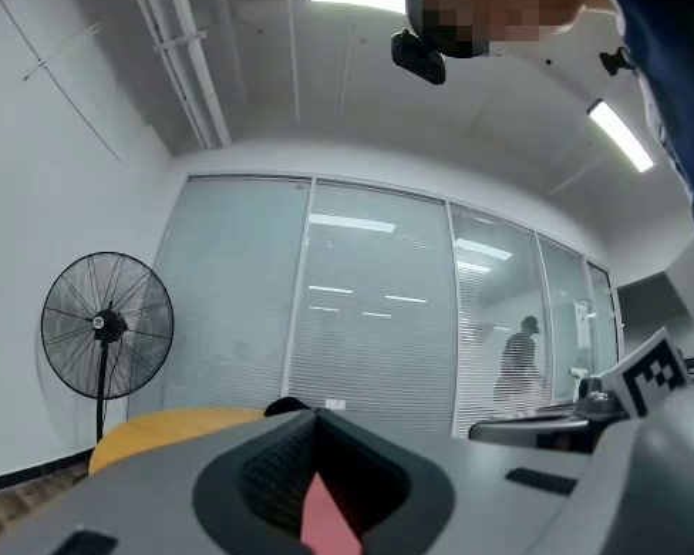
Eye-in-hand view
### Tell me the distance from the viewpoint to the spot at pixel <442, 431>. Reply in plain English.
Maybe 1.08 metres.

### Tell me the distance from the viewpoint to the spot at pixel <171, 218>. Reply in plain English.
Maybe 1.24 metres.

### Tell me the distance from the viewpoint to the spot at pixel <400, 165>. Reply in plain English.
Maybe 1.72 metres.

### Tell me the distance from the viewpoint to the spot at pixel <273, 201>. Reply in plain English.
Maybe 1.41 metres.

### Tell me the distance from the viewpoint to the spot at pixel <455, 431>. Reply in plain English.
Maybe 1.08 metres.

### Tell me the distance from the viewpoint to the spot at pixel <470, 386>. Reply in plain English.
Maybe 1.20 metres.

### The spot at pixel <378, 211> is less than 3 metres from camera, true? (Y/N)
Y

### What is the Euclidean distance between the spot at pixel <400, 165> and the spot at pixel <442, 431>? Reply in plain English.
roughly 1.95 metres

